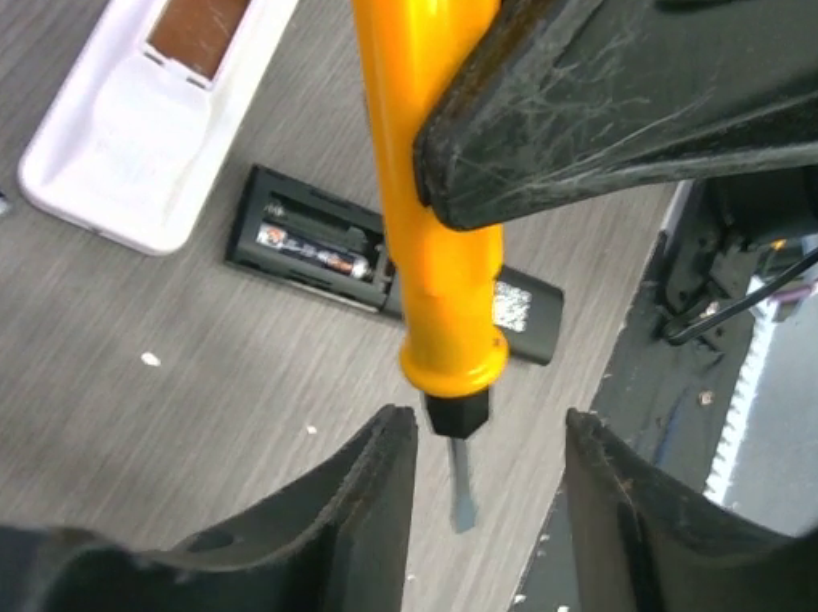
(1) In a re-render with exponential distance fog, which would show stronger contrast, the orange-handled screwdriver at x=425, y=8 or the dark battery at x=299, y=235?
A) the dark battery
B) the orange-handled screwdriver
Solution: B
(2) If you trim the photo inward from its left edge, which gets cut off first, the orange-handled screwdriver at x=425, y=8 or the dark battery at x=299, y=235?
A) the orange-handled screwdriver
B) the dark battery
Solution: B
